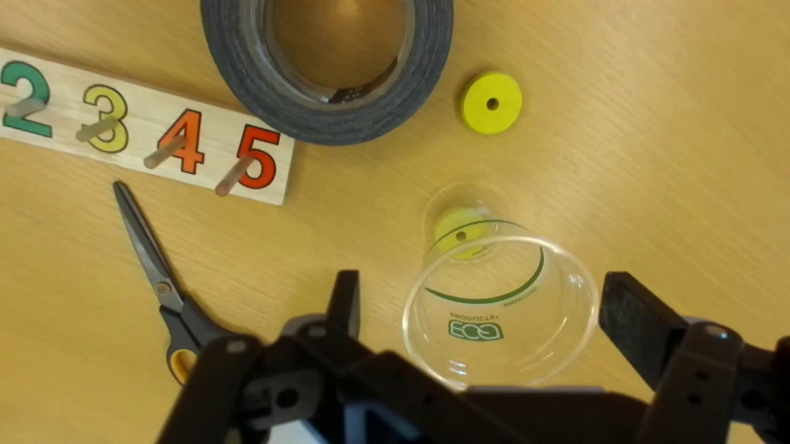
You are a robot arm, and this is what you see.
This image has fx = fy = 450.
distance camera the yellow disc located at (492, 94)
Answer in m.
=> Roughly 0.27 meters from the viewpoint.
To pick up the yellow disc located at (492, 94), how wide is it across, in m?
=> It's about 0.04 meters across.
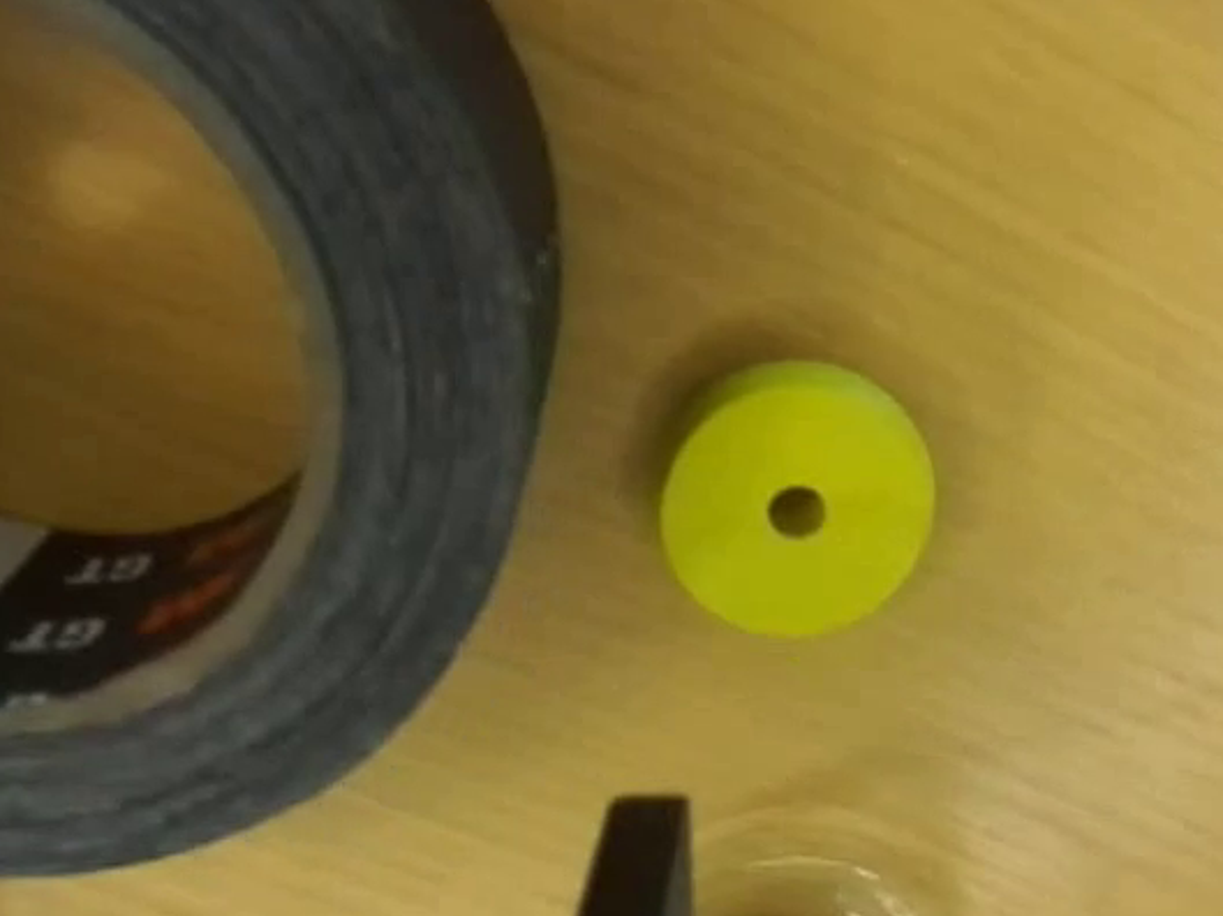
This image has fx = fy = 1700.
distance camera the yellow disc located at (796, 503)
Answer in m.
=> Roughly 0.22 meters from the viewpoint.
